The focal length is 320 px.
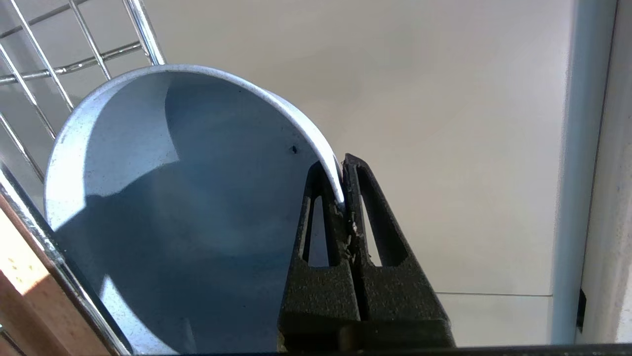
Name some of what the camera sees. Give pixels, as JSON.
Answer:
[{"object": "pale-blue bowl", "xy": [173, 197]}]

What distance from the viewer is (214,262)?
0.185 m

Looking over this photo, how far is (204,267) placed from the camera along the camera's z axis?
185mm
